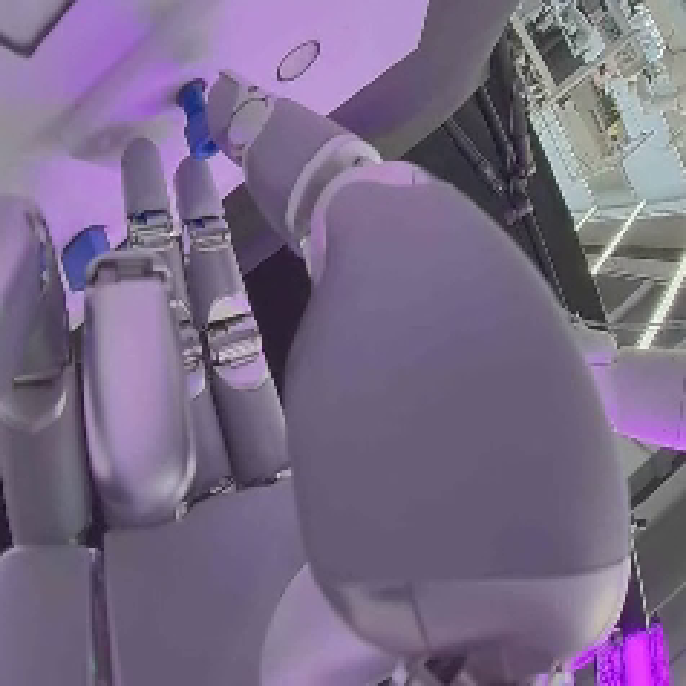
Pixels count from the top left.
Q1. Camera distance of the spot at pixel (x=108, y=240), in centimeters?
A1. Looks like 17.3 centimeters.

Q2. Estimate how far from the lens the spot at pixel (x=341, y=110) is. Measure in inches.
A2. Close to 10.0 inches.

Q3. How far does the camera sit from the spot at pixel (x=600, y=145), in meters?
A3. Somewhere near 2.756 meters.

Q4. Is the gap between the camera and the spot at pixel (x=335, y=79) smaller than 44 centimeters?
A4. Yes

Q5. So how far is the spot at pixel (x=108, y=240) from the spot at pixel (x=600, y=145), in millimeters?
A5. It comes to 3704 millimeters.

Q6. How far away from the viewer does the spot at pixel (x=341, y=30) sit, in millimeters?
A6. Looks like 152 millimeters.

